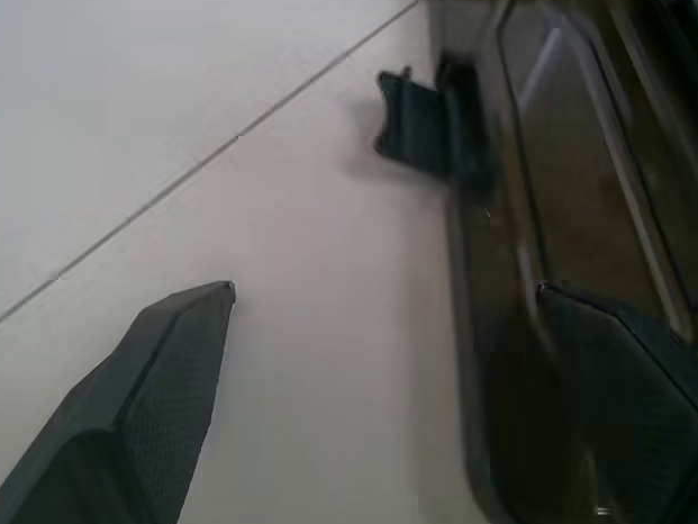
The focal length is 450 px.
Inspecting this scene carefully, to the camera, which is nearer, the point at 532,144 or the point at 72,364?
the point at 72,364

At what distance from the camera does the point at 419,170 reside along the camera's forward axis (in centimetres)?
11.9

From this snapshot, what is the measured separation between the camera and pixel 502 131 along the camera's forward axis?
12.5 centimetres

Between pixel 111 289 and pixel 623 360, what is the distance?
0.108m

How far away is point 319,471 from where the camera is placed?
9.0 centimetres

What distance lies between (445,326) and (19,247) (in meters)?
0.108

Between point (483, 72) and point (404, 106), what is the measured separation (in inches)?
1.38

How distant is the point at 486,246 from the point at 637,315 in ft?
0.133

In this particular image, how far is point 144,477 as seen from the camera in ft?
0.195

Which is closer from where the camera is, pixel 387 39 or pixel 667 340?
pixel 667 340

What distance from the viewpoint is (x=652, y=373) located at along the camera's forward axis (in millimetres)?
64

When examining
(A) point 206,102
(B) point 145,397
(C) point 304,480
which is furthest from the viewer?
(A) point 206,102

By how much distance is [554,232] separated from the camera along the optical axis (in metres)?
0.112

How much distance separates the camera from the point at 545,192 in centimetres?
11.7

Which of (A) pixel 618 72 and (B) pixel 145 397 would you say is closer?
(B) pixel 145 397

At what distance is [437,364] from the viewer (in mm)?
104

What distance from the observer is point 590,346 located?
8.0cm

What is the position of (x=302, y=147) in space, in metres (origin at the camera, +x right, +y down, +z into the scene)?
(-0.014, -0.034, 0.134)

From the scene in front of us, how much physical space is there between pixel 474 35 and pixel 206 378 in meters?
0.134

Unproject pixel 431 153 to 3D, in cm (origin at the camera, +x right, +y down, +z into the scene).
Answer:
(2.2, -2.9, 12.0)

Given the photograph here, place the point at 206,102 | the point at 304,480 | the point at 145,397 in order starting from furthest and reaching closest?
the point at 206,102 → the point at 304,480 → the point at 145,397

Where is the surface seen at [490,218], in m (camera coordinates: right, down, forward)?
(0.036, -0.011, 0.113)

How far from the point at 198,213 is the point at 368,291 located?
50 mm
